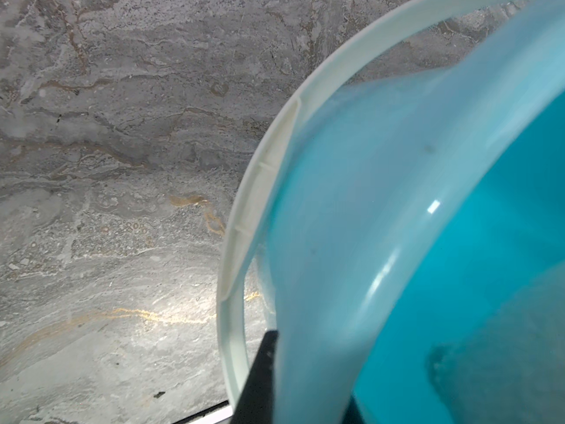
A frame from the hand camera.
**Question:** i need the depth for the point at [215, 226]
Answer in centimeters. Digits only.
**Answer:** 24.0

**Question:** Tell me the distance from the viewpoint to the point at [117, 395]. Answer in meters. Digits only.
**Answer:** 0.236

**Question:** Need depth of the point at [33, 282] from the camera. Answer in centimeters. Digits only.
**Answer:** 21.6

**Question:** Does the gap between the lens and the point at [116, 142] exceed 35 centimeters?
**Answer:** no

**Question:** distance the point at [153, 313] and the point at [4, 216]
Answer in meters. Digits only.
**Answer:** 0.115

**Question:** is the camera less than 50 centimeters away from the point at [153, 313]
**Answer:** yes

